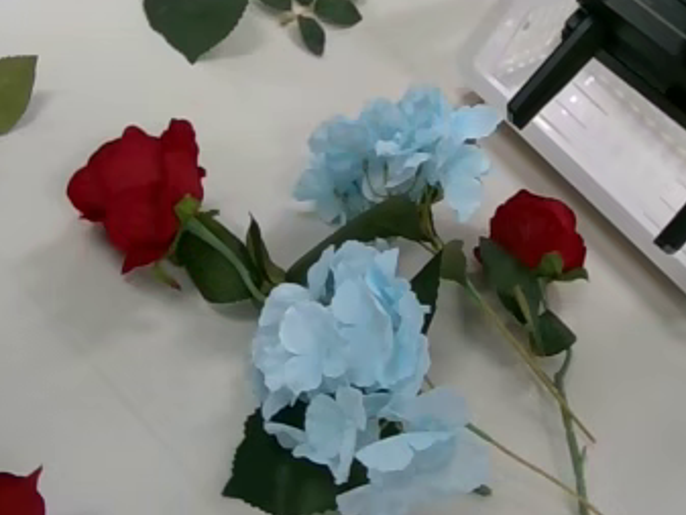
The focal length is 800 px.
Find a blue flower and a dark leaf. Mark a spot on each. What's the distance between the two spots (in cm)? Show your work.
Blue flower: pixel (420, 141), depth ≈ 49.1 cm
Dark leaf: pixel (188, 19), depth ≈ 63.4 cm
Offset in the image plane ≈ 21.3 cm
Depth offset = 63.4 - 49.1 = 14.3 cm
Total distance = sqrt(offset in the image plane^2 + depth offset^2) = sqrt(21.3^2 + 14.3^2) = 25.7 cm
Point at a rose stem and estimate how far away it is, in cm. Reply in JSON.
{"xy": [511, 459], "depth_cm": 51.7}
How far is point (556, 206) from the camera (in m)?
0.613
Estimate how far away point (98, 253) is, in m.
0.471
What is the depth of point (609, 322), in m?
0.659
